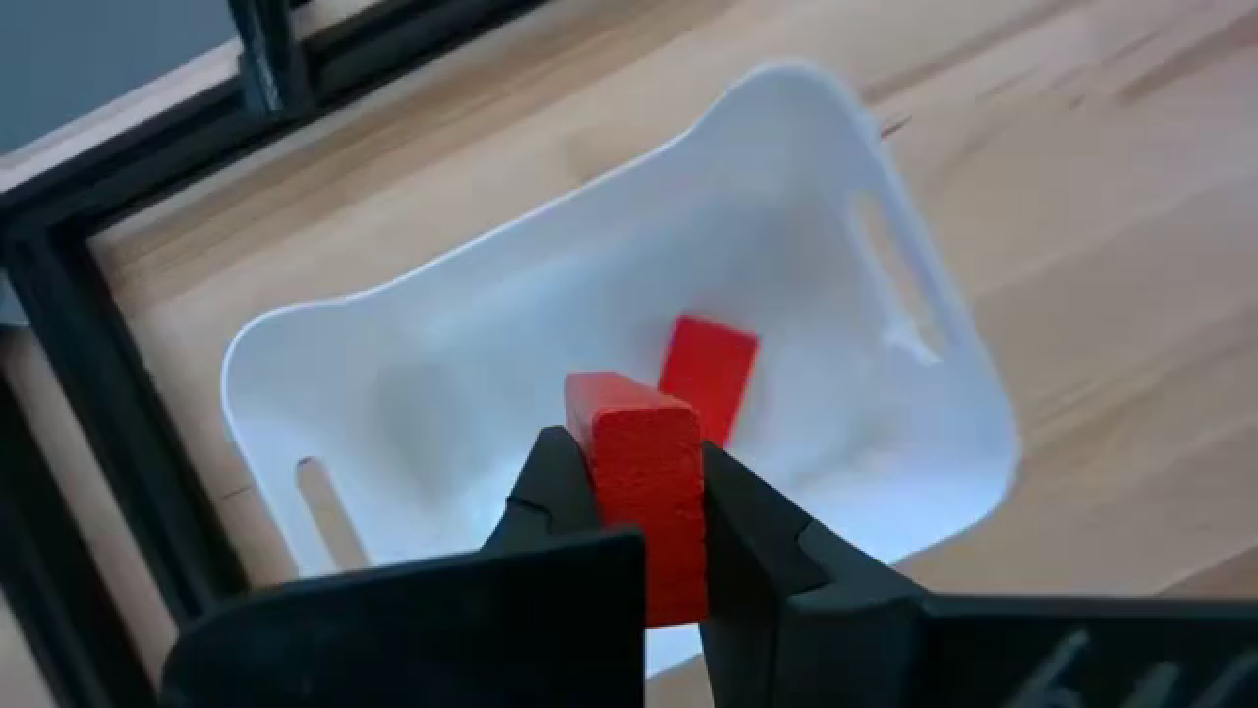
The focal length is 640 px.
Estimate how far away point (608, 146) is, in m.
0.251
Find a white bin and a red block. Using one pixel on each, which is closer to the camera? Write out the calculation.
White bin: pixel (396, 382), depth ~ 25.3 cm
Red block: pixel (710, 360), depth ~ 22.5 cm
Comparison: 22.5 < 25.3
Answer: red block
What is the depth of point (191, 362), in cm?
25.6
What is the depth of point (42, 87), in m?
0.249
